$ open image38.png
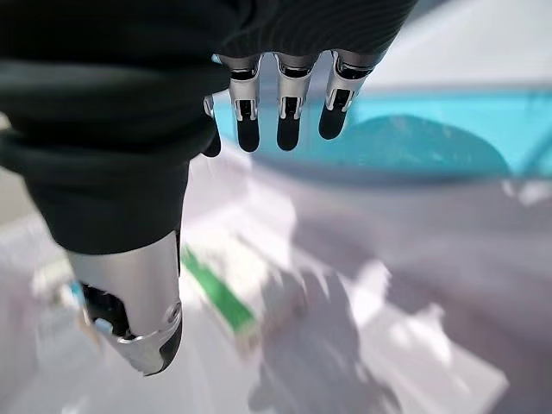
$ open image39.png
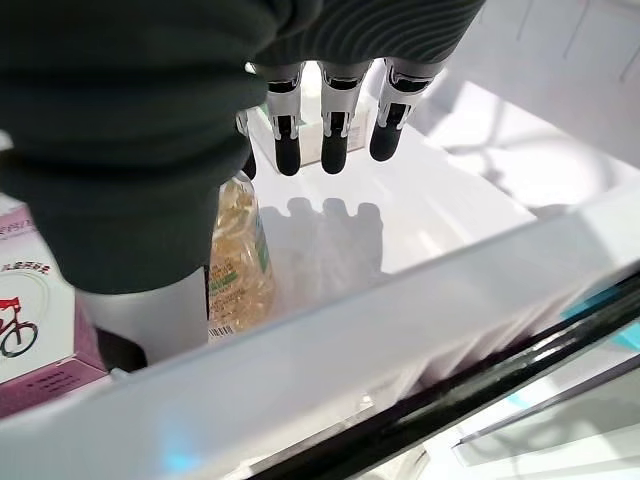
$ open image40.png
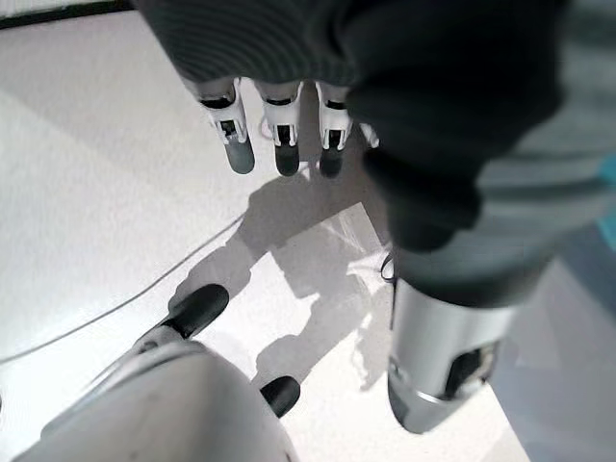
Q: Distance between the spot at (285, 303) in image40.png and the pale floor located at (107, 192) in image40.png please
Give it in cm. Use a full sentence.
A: The Euclidean distance from the spot at (285, 303) in image40.png to the pale floor located at (107, 192) in image40.png measures 42.8 cm.
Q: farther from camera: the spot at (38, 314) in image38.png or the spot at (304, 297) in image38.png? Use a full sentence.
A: Of the pair the spot at (38, 314) in image38.png and the spot at (304, 297) in image38.png, the one farther out is the spot at (38, 314) in image38.png.
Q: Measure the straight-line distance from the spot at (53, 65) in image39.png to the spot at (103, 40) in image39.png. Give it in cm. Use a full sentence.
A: The 3D distance between the spot at (53, 65) in image39.png and the spot at (103, 40) in image39.png comes to 0.7 cm.
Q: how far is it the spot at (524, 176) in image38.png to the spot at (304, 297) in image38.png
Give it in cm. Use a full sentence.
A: distance from the spot at (524, 176) in image38.png to the spot at (304, 297) in image38.png is roughly 18.2 cm
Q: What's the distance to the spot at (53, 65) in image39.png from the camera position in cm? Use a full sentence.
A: The spot at (53, 65) in image39.png has a depth from the camera of 3.6 cm.
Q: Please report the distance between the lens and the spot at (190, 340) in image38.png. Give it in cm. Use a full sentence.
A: The spot at (190, 340) in image38.png lies at roughly 23.4 cm from the camera.
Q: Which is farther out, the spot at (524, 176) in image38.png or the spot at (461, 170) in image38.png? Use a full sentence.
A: Comparing the spot at (524, 176) in image38.png with the spot at (461, 170) in image38.png, the object at greater depth is the spot at (461, 170) in image38.png.
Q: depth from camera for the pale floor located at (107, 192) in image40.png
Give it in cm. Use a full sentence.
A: The distance between the camera and the pale floor located at (107, 192) in image40.png comes out to 59.2 cm.
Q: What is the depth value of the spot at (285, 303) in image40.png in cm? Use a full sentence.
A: Looking through the camera, the spot at (285, 303) in image40.png is about 69.1 cm away.
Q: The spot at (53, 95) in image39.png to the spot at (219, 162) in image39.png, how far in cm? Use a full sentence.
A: A string stretched from the spot at (53, 95) in image39.png to the spot at (219, 162) in image39.png would measure 2.2 cm.
